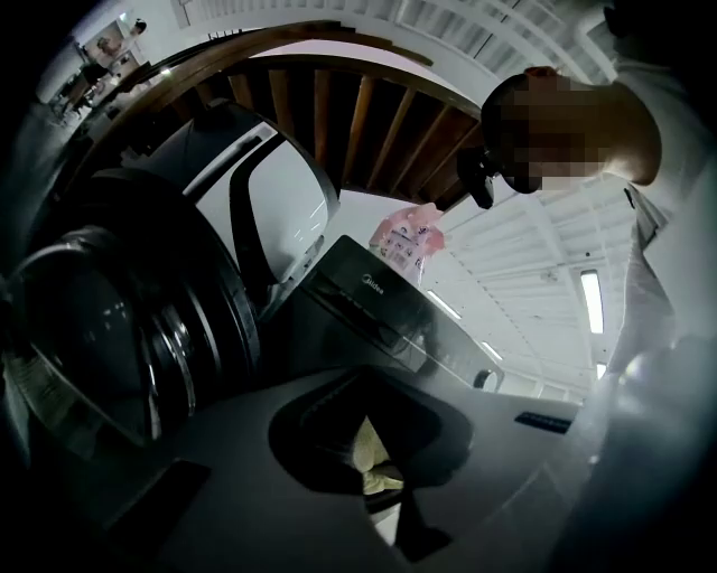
range delta the point at (x=446, y=275) minus the point at (x=438, y=151) (metres) = 2.20
the point at (x=369, y=213) distance from viewpoint (metres) = 1.83
the point at (x=402, y=323) vs the point at (x=514, y=241) farther = point at (x=514, y=241)
closest between the point at (x=483, y=281) and the point at (x=512, y=244) = point at (x=512, y=244)
the point at (x=514, y=241) / the point at (x=446, y=275) distance (metres) = 1.77
direct distance the point at (x=512, y=244)–the point at (x=483, y=281) (metres) = 1.15
